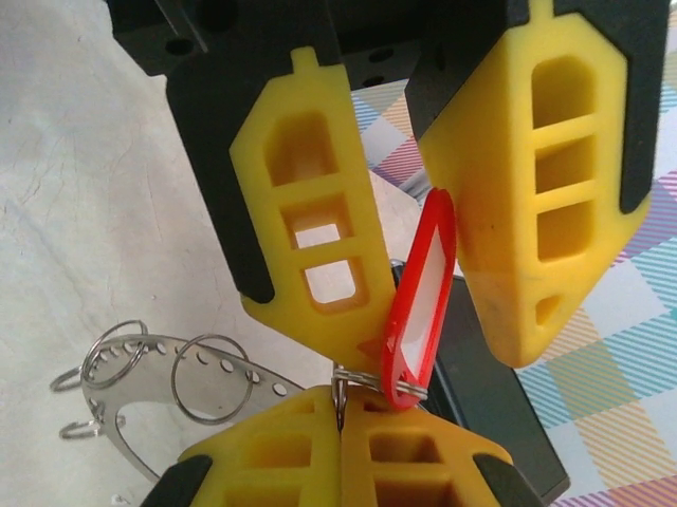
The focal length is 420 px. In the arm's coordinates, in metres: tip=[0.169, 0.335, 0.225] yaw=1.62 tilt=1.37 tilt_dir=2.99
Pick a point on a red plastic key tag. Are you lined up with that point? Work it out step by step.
Red plastic key tag: pixel (419, 303)
Where the gripper would land, going straight down: (340, 411)
Offset right in the image ≈ -0.012 m (measured parallel to the ground, though from here the point appears right of the landing spot)
Offset up in the image ≈ 0.005 m
Image right, in the arm's axes = (cos(yaw), sin(yaw)) = (cos(1.62), sin(1.62)) = (-0.049, 0.999)
Image up, in the arm's axes = (-sin(yaw), cos(yaw)) = (-0.999, -0.049)
Move = offset right × image right + offset up × image up = -0.012 × (-0.049, 0.999) + 0.005 × (-0.999, -0.049) = (-0.004, -0.012) m
New position = tip + move = (0.169, 0.335) + (-0.004, -0.012) = (0.165, 0.323) m
Distance to move = √((-0.004)² + (-0.012)²) = 0.013 m
Lined up (within 0.02 m)? 0.013 < 0.02, so yes
